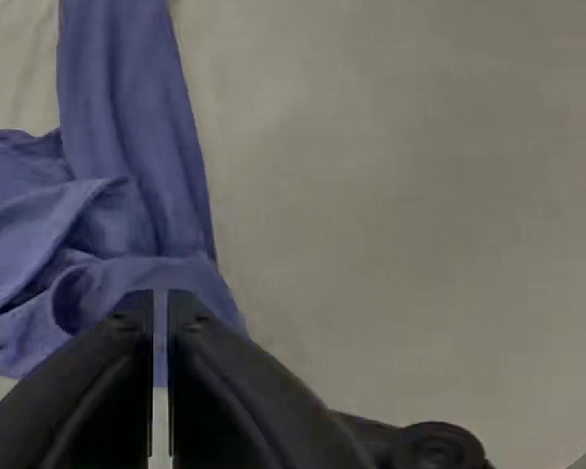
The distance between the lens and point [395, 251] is 22.3 centimetres.
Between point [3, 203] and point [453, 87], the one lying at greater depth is point [453, 87].
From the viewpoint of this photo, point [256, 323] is 20.8 centimetres away.
